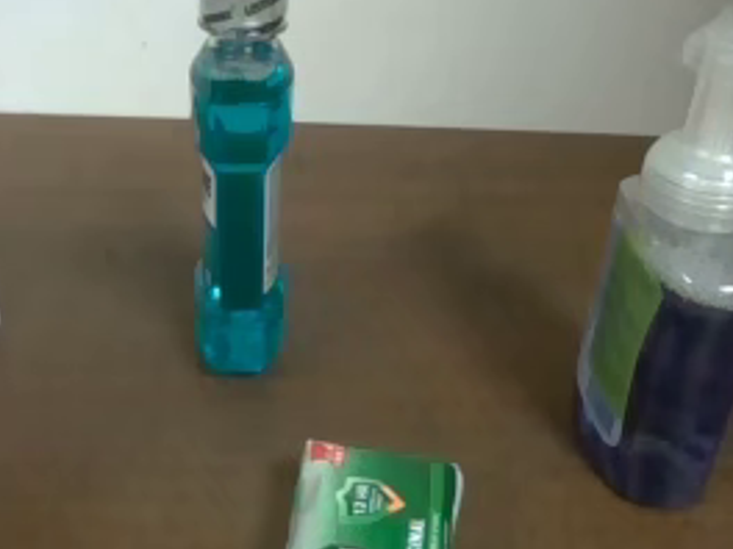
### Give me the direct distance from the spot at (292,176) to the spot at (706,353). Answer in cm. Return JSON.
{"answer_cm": 31.0}

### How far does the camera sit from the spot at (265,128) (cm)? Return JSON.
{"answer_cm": 32.5}

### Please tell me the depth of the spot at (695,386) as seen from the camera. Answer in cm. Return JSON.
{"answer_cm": 31.1}

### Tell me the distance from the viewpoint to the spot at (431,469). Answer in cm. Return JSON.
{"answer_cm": 30.8}

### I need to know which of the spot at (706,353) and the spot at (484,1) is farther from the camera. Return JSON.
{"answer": "spot at (484,1)"}

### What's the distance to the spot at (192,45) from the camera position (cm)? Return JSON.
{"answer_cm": 59.2}

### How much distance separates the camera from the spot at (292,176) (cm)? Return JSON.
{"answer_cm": 55.5}

